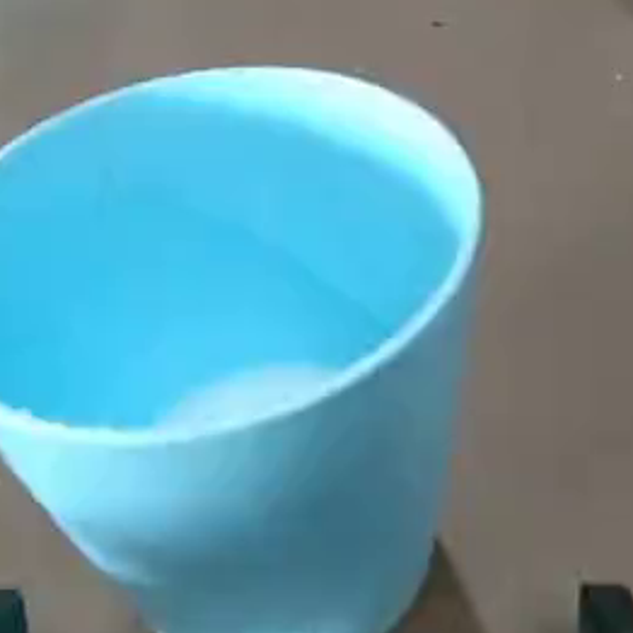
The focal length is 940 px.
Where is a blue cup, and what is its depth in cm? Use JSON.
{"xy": [288, 407], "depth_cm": 10.3}
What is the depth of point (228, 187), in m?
0.158
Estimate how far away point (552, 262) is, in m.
0.238
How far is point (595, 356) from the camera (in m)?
0.213
